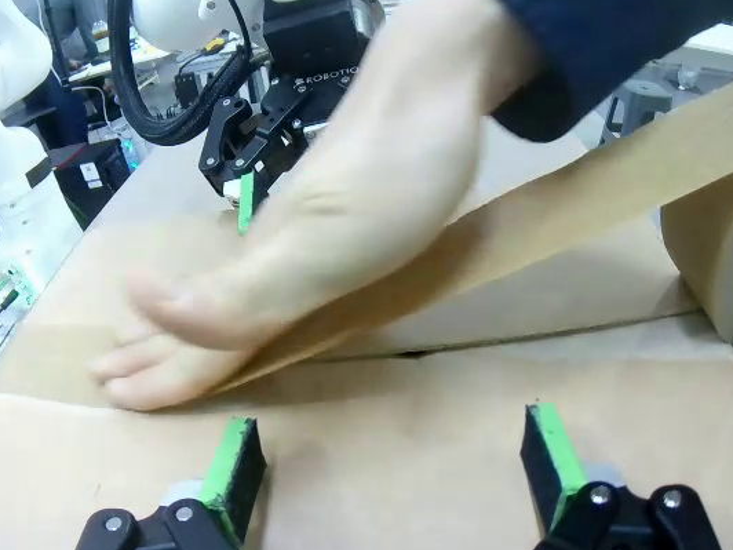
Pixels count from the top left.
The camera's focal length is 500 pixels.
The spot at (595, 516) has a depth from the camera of 8.7 centimetres.
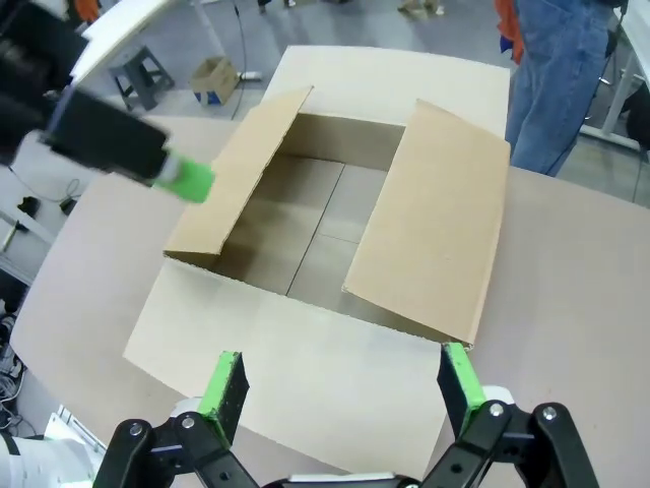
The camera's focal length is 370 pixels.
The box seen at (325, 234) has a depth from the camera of 49.3 centimetres.
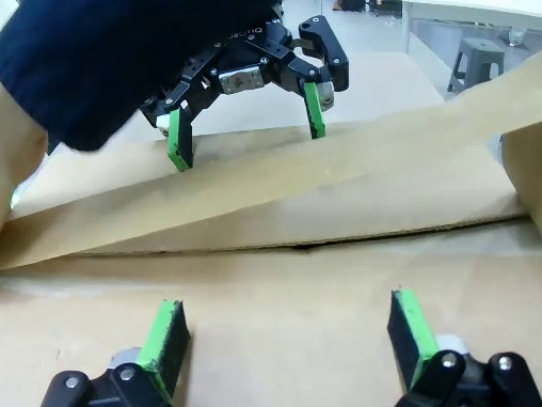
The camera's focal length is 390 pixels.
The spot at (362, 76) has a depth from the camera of 60.5 centimetres.
